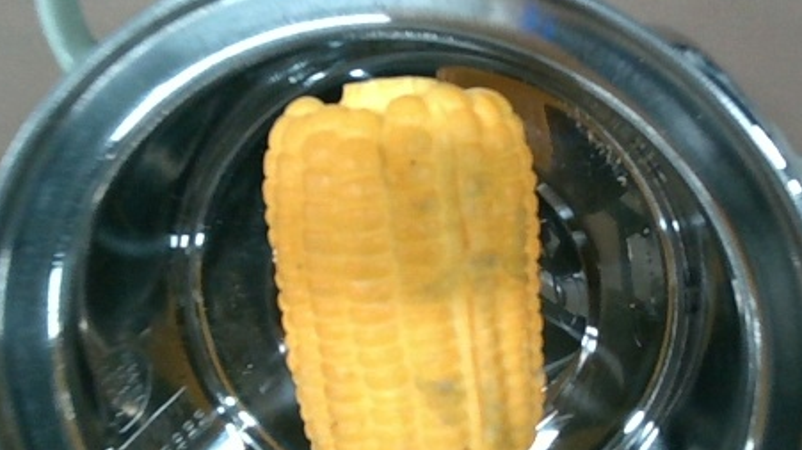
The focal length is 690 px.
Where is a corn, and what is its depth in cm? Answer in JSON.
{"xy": [401, 201], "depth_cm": 11.3}
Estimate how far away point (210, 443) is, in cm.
25.4
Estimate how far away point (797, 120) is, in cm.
28.6
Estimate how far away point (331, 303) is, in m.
0.118
